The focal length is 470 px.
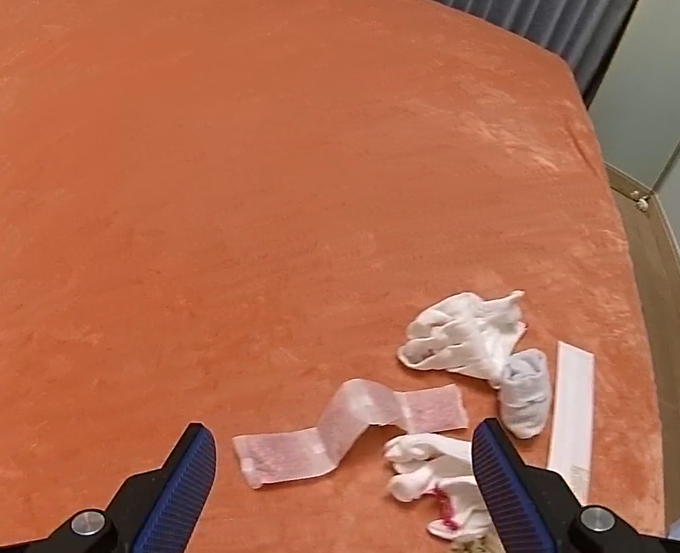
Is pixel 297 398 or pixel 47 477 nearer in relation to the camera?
pixel 47 477

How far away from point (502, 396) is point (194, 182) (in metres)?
0.36

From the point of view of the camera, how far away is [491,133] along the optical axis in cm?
71.6

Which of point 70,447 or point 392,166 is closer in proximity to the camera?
point 70,447

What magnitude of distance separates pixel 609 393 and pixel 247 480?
1.179 ft

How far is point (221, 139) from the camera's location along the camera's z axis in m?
0.54

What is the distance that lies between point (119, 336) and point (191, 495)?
276 millimetres

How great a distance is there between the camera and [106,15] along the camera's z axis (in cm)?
75.4

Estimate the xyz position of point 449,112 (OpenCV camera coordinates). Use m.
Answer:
(0.177, -0.268, 0.725)

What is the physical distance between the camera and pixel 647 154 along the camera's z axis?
5.842 ft

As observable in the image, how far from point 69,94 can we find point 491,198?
1.931 ft

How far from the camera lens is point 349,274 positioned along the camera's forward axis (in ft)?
1.44

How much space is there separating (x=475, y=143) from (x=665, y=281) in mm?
1326

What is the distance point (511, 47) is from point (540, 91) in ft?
0.98

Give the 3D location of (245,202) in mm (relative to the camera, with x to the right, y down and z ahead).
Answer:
(-96, -76, 473)

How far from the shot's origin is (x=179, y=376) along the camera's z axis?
1.086 feet

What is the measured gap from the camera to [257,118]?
1.919 feet

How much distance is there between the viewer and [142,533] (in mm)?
75

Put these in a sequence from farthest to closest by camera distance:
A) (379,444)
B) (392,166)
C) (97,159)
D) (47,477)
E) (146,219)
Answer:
(392,166) → (97,159) → (146,219) → (379,444) → (47,477)

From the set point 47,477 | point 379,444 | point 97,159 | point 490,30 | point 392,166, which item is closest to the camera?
point 47,477

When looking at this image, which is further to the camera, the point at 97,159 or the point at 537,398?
the point at 97,159

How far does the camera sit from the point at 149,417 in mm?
303

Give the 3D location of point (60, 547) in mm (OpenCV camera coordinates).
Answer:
(-51, 49, 65)
